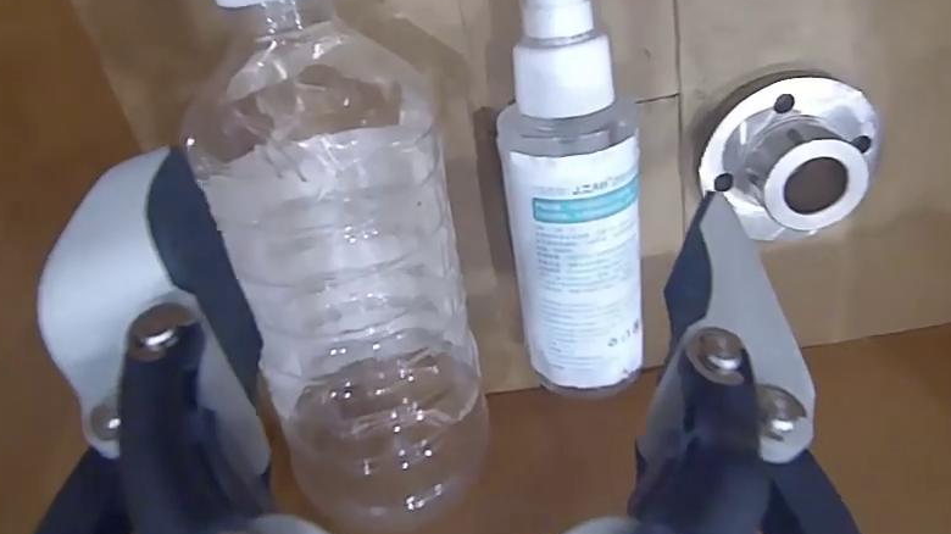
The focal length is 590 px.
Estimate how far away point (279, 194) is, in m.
0.13
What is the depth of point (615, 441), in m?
0.20
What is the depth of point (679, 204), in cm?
19.7
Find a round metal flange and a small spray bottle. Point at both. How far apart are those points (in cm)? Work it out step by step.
Round metal flange: at (797, 143), depth ≈ 16.4 cm
Small spray bottle: at (565, 134), depth ≈ 15.6 cm
Difference in the image plane ≈ 6.8 cm
Depth difference = 16.4 - 15.6 = 0.8 cm
Total distance = sqrt(difference in the image plane^2 + depth difference^2) = sqrt(6.8^2 + 0.8^2) = 6.8 cm
